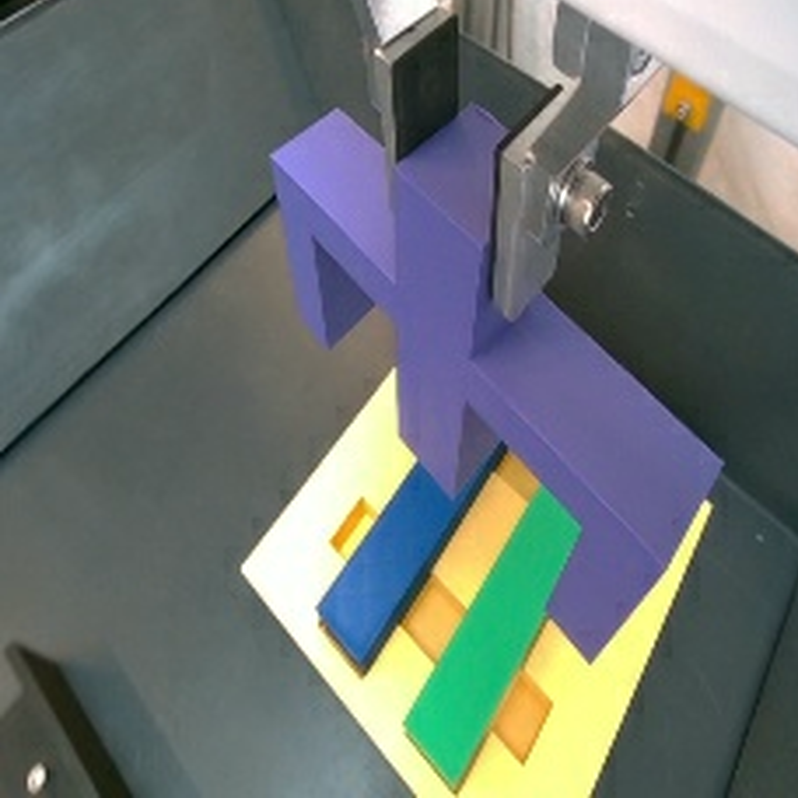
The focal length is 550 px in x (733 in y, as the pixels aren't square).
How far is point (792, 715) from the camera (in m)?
0.348
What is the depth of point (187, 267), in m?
0.521
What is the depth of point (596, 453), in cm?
13.8
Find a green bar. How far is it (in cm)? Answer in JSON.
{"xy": [456, 708], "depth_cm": 29.9}
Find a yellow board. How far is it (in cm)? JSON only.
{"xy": [554, 729], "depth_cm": 31.9}
